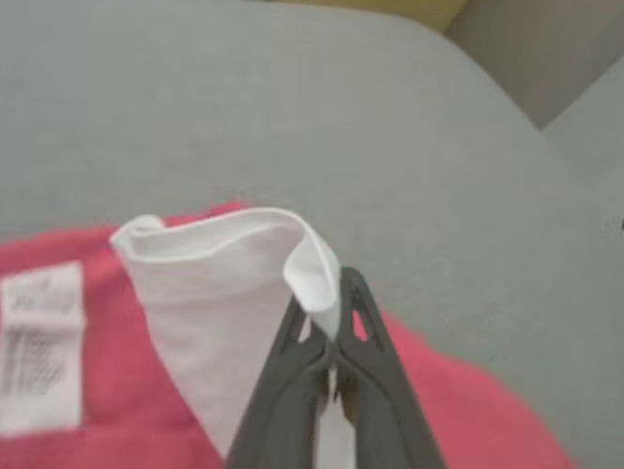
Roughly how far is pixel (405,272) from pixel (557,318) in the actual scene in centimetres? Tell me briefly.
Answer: About 13.9 cm.
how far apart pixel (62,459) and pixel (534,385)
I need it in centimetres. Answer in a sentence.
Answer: It comes to 25.3 cm.
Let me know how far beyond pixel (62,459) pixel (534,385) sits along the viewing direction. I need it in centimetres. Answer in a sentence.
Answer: It's 13.5 cm deeper.
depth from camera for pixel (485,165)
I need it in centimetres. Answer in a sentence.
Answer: The camera is 39.4 cm from pixel (485,165).
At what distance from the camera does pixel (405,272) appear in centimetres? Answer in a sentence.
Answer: I'd estimate 26.9 cm.
